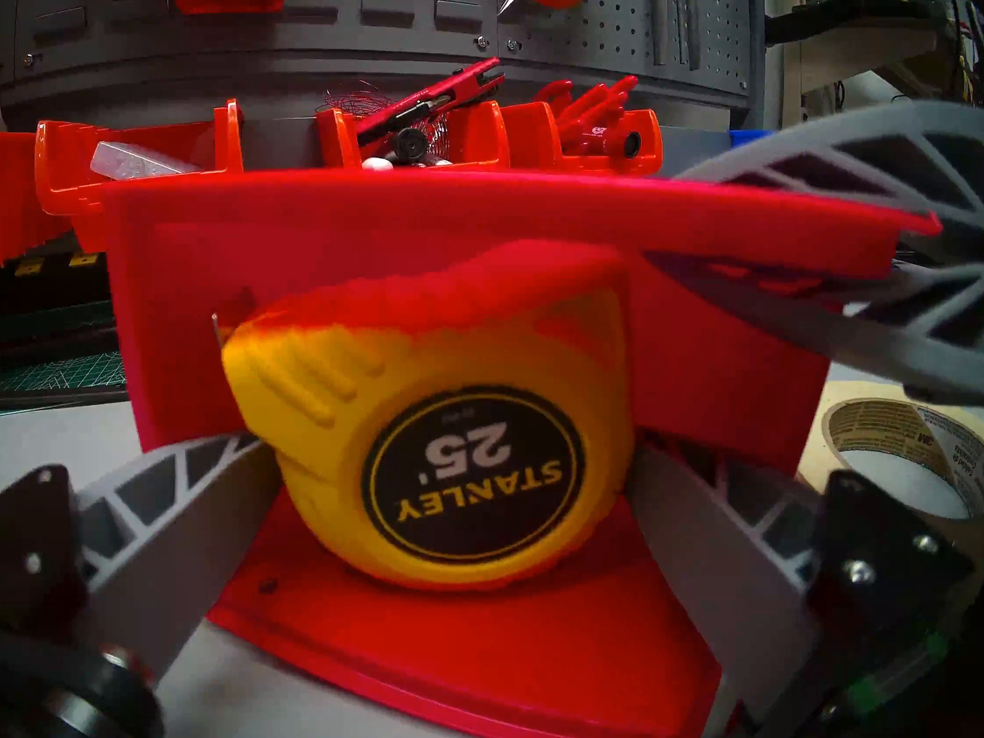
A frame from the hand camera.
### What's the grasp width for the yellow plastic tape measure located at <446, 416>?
roughly 68 millimeters

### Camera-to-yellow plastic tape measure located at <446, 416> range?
roughly 73 millimeters

